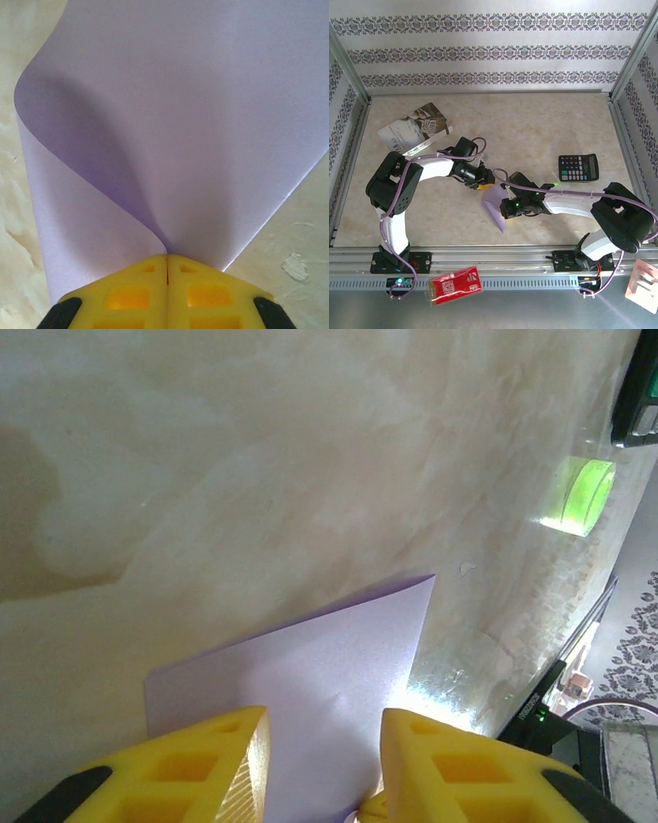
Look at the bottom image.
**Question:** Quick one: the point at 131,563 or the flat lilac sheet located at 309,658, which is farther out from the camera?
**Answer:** flat lilac sheet located at 309,658

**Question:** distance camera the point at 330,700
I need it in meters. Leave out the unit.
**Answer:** 0.126

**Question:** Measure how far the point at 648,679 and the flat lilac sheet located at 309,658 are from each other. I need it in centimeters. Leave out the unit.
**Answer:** 71.5

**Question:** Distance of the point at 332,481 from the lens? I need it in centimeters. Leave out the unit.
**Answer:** 9.2

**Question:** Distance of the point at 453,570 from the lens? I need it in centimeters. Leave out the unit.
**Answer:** 15.7

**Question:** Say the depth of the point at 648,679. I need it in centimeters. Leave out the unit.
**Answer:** 60.6

